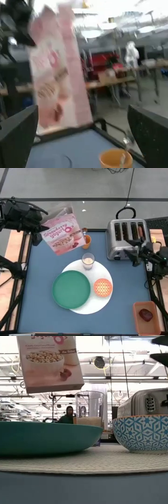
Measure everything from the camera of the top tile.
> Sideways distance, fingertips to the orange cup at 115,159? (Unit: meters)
Maybe 0.114 meters right.
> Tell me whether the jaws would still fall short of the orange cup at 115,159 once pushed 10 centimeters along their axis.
yes
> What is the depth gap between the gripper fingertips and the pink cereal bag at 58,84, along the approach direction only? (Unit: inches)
Estimated 9.6 inches.
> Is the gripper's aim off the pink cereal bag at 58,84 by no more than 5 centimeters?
no
